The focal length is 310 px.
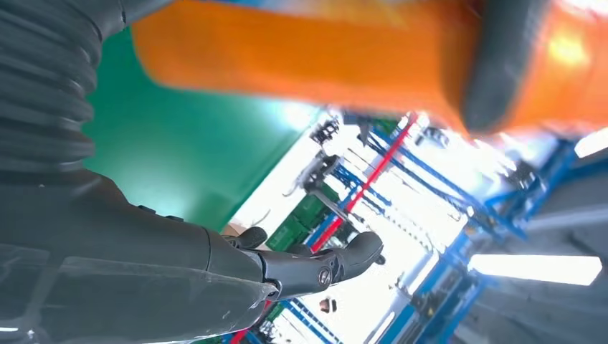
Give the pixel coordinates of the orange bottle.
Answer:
(300, 50)

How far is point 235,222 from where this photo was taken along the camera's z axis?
0.855 m
